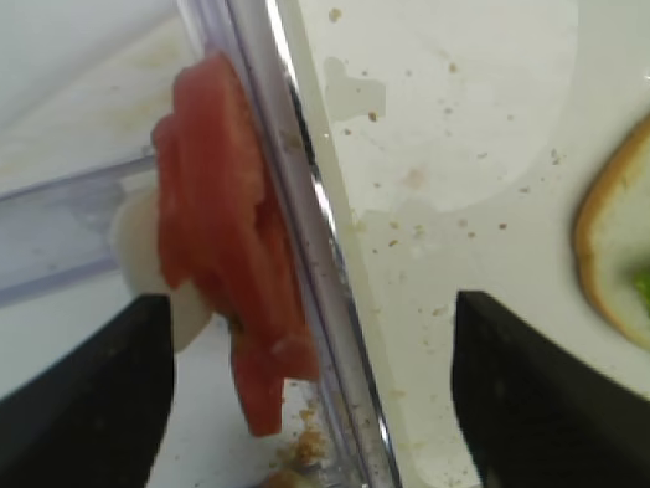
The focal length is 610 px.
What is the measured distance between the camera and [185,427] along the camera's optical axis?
22.5 cm

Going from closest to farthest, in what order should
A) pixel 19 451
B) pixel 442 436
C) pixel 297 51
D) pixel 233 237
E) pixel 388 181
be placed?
pixel 19 451
pixel 233 237
pixel 297 51
pixel 388 181
pixel 442 436

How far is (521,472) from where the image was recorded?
9.2 centimetres

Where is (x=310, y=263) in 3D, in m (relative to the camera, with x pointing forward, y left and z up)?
(0.203, 0.005, -0.007)

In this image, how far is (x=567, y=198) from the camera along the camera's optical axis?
0.208 meters

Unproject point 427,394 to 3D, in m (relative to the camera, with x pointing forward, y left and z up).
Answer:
(0.233, -0.038, -0.055)

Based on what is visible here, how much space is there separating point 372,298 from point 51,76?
0.123 m

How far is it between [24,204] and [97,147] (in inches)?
1.13

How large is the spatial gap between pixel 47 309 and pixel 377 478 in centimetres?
13.7

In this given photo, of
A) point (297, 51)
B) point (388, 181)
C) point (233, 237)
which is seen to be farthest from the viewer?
point (388, 181)

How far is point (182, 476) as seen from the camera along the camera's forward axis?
0.234 metres

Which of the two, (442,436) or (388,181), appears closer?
(388,181)

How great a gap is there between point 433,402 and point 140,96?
15.2 centimetres

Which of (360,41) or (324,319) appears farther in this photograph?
(324,319)

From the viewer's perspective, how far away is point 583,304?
0.226 m

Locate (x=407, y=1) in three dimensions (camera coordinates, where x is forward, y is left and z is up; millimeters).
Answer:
(174, -24, 71)

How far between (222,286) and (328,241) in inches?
2.64

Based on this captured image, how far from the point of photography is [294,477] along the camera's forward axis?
0.682ft

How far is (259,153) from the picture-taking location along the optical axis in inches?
5.38

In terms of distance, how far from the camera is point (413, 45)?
180 millimetres

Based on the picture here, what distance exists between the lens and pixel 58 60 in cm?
16.8

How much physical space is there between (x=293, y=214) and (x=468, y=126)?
0.205 feet

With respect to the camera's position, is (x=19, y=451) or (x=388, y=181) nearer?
(x=19, y=451)
